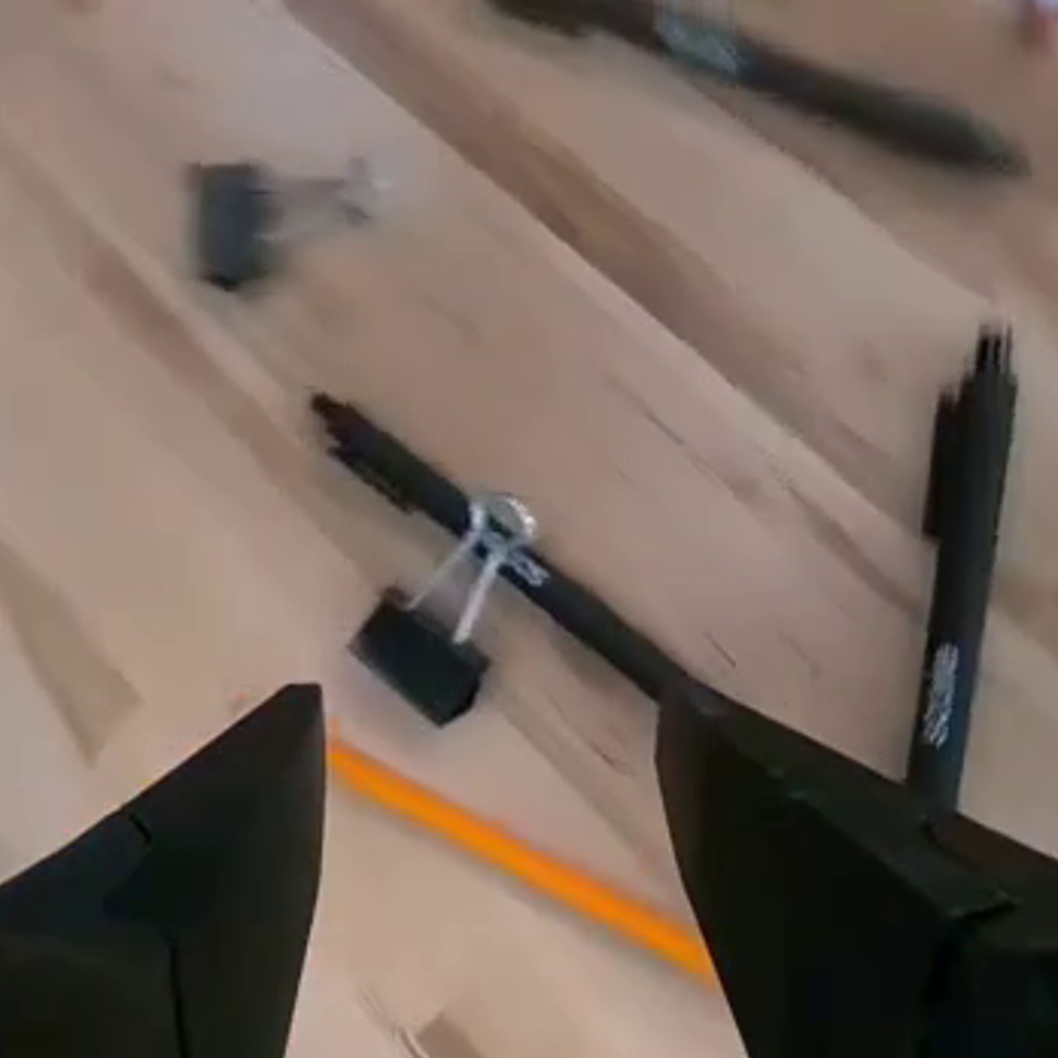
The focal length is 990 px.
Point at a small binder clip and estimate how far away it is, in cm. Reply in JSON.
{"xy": [418, 652], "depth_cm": 24.1}
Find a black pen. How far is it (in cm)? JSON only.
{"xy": [980, 408], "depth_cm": 19.1}
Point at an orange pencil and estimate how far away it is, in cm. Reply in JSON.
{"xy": [378, 785], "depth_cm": 25.7}
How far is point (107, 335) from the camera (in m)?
0.305
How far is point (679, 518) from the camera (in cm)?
22.4
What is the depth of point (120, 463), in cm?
30.2
